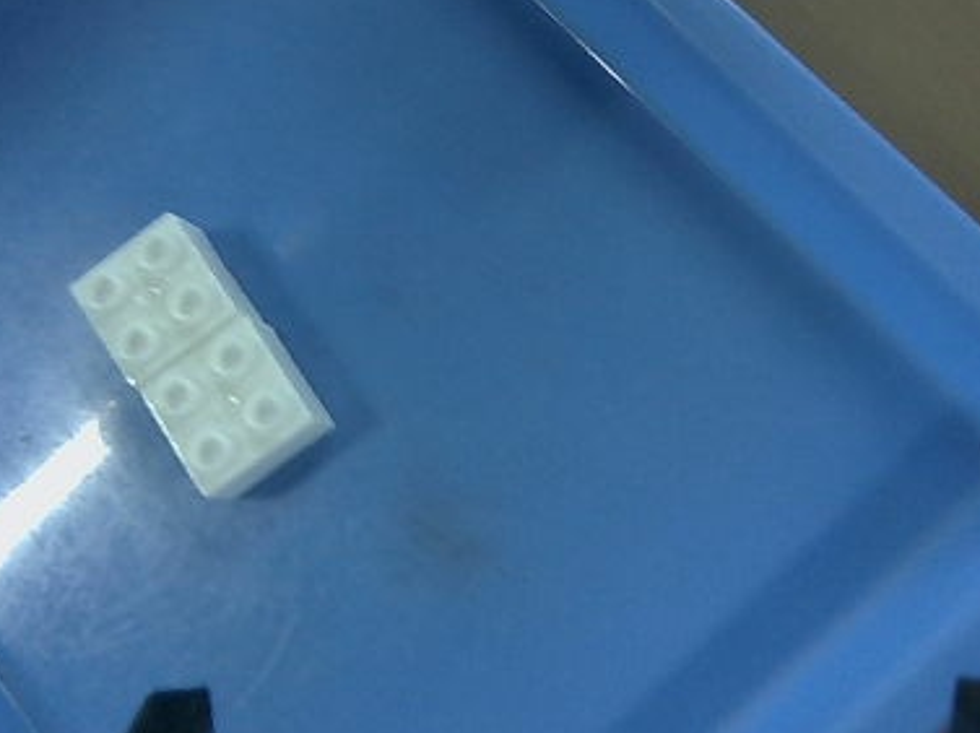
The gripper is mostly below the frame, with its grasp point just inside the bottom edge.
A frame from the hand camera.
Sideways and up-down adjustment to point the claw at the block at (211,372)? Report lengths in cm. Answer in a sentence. To center the block at (211,372) on the tool axis, the gripper moves 8.2 cm left and 2.0 cm up.
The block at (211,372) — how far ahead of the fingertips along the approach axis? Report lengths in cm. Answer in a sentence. To be level with the block at (211,372), the gripper must still advance 14.8 cm.
